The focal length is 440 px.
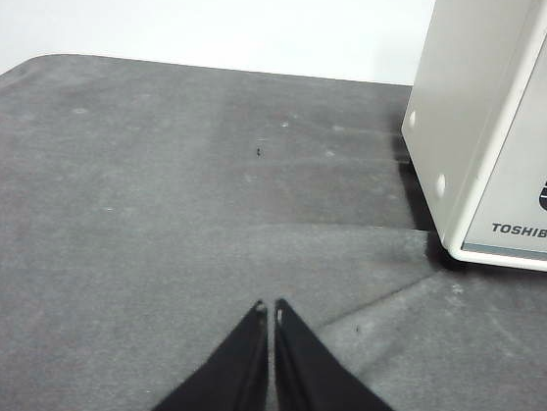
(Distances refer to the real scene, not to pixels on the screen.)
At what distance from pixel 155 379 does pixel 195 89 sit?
443 mm

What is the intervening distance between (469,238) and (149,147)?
30.3 centimetres

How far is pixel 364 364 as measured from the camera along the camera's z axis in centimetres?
24.0

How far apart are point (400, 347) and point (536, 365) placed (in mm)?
75

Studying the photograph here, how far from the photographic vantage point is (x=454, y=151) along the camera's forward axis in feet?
0.929

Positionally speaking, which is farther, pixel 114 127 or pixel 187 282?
pixel 114 127

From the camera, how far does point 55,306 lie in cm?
25.7

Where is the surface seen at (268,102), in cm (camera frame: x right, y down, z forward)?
(-0.7, -13.3, 57.6)

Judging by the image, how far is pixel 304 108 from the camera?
570mm

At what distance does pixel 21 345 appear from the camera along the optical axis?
233 mm

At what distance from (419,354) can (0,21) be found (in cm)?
70.7

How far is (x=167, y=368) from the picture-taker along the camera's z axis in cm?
22.9

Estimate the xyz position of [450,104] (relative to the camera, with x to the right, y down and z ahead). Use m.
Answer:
(0.119, -0.068, 0.300)

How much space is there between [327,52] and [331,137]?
0.739 ft

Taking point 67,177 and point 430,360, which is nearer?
point 430,360

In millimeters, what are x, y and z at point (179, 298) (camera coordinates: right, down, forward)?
(-57, 57, 270)

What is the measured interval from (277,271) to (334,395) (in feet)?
0.735

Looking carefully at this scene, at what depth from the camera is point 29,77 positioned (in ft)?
1.901

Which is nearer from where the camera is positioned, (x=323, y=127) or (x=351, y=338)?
(x=351, y=338)

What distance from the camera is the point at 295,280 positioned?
29.2 cm

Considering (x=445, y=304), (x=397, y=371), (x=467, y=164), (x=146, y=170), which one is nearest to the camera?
(x=397, y=371)

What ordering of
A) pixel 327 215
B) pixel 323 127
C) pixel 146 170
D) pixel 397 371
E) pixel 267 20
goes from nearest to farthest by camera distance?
pixel 397 371 → pixel 327 215 → pixel 146 170 → pixel 323 127 → pixel 267 20

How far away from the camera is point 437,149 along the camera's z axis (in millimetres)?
316
